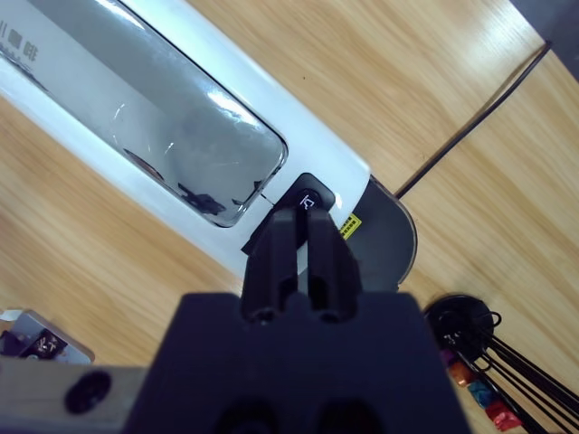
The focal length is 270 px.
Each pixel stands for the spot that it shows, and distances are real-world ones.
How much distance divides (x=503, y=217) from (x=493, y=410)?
236 mm

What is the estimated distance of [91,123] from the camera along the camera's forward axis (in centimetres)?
11.5

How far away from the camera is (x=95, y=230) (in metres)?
0.332

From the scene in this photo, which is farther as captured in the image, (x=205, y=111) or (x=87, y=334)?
(x=87, y=334)

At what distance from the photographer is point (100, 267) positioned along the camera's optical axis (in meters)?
0.340

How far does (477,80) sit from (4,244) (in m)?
0.630

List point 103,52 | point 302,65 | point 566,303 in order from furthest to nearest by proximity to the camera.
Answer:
point 566,303, point 302,65, point 103,52

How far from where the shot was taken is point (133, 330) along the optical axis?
35.5cm

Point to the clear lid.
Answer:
(194, 149)

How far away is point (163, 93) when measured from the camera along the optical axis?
11.3 cm

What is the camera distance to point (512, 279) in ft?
1.235

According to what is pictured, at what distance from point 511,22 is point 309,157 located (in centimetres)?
39.8

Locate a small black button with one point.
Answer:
[312, 192]

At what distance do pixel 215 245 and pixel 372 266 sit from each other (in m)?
0.107

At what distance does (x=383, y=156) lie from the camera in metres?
0.339

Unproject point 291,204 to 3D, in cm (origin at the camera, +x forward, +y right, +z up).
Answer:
(12.0, -0.2, 1.1)

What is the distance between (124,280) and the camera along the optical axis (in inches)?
13.56

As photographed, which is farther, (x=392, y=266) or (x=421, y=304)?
(x=421, y=304)

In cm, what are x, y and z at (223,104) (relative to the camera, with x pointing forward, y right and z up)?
(11.5, -3.2, 5.4)
